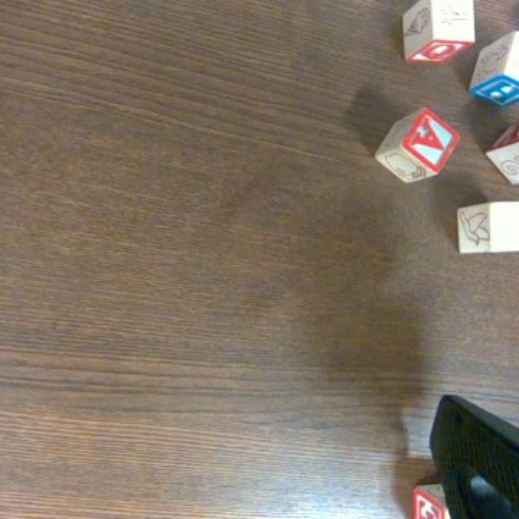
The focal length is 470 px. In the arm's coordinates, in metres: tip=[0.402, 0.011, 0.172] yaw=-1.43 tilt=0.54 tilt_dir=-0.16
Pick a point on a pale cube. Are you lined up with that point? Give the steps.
Pale cube: at (496, 224)
Spot straight below the gripper: (151, 334)
Error right in the image ≈ 0.208 m
Error up in the image ≈ 0.069 m
Image right, in the arm's axes = (cos(yaw), sin(yaw)) = (cos(-1.43), sin(-1.43)) = (0.140, -0.990)
Image up, in the arm's axes = (-sin(yaw), cos(yaw)) = (0.990, 0.140)
Move = error right · image right + error up · image up = 0.208 · (0.140, -0.990) + 0.069 · (0.990, 0.140) = (0.097, -0.196) m
New position = tip + move = (0.402, 0.011) + (0.097, -0.196) = (0.499, -0.185) m
Length of the move = √(0.097² + (-0.196)²) = 0.219 m
Lined up (within 0.02 m)? 0.219 ≥ 0.02, so no
